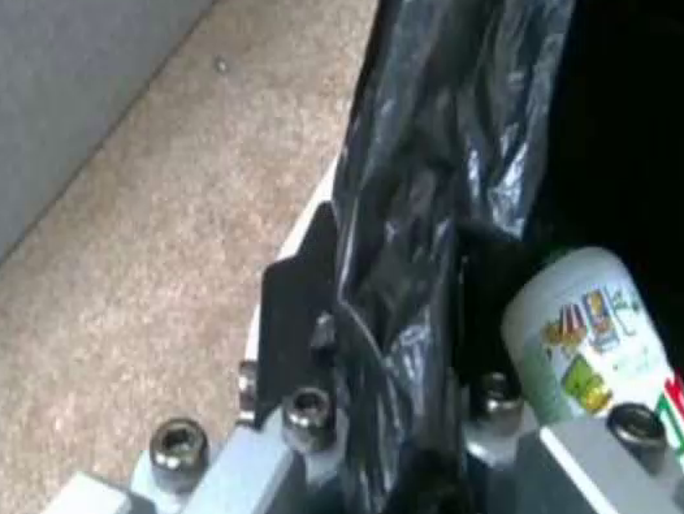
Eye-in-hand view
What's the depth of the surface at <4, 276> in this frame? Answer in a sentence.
The camera is 41.4 cm from the surface at <4, 276>.
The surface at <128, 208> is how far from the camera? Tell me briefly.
Looks like 43.5 cm.
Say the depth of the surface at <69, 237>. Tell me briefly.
Maybe 42.5 cm.
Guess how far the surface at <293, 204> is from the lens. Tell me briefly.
Close to 43.3 cm.
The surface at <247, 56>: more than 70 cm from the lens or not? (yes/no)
No
